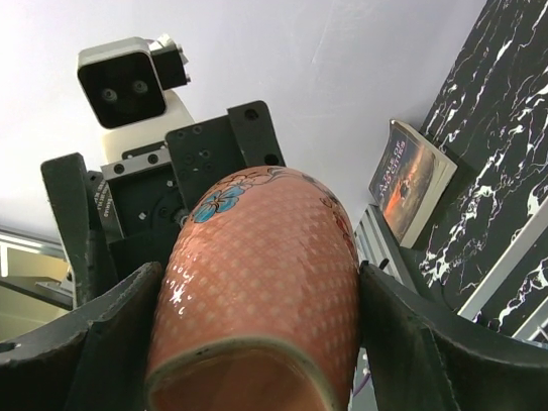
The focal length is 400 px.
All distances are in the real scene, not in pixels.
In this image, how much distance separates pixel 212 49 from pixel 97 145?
0.956ft

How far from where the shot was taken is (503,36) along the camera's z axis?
536 millimetres

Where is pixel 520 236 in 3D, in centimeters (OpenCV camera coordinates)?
(17.0, 2.2, 27.2)

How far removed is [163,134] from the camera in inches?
9.45

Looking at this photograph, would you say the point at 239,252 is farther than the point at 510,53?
No

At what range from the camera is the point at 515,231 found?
1.386 feet

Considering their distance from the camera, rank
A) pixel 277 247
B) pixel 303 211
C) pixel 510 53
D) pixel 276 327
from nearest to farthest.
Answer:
pixel 276 327
pixel 277 247
pixel 303 211
pixel 510 53

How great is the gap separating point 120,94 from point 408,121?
1.990 feet

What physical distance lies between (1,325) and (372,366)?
3808 millimetres

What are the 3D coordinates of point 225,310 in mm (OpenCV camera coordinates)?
(-12, 27, 101)

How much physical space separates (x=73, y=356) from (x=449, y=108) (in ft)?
2.16

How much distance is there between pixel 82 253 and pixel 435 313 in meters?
0.14

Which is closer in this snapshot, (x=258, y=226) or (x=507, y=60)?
(x=258, y=226)

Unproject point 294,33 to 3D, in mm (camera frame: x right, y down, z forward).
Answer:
(33, -281, 657)

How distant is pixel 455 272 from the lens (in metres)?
0.50

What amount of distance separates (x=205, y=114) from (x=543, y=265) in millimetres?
566

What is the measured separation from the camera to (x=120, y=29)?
649mm

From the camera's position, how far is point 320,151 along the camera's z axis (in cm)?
76.8

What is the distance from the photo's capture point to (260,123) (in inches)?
8.37

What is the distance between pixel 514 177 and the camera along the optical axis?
1.460 ft

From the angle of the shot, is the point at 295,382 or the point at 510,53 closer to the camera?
the point at 295,382

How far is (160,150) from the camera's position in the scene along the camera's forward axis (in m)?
0.23

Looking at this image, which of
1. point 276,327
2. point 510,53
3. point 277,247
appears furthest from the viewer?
point 510,53
